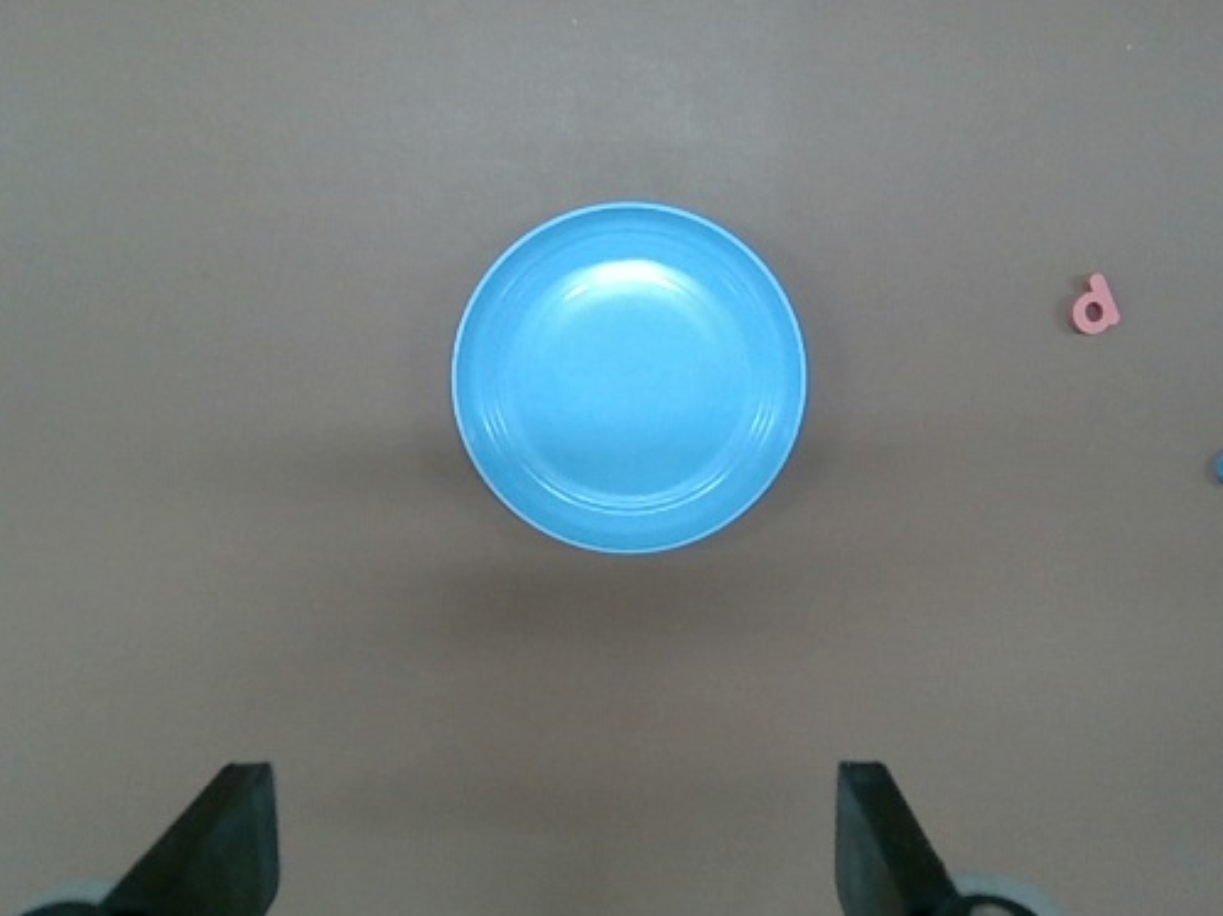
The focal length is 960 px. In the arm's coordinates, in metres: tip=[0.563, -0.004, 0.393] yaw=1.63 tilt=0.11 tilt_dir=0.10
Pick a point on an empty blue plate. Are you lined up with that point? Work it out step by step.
Empty blue plate: at (629, 381)
Where the gripper would land: (598, 393)
Gap right in the image ≈ 0.018 m
Gap up in the image ≈ 0.007 m
Image right, in the arm's axes = (cos(yaw), sin(yaw)) = (cos(1.63), sin(1.63)) = (-0.059, 0.998)
Image up, in the arm's axes = (-sin(yaw), cos(yaw)) = (-0.998, -0.059)
Move = gap right · image right + gap up · image up = 0.018 · (-0.059, 0.998) + 0.007 · (-0.998, -0.059) = (-0.008, 0.018) m
Goal = tip + move = (0.563, -0.004) + (-0.008, 0.018) = (0.555, 0.014) m
Length of the move = √((-0.008)² + 0.018²) = 0.01970 m
Lined up (within 0.02 m)? 0.01970 < 0.02, so yes
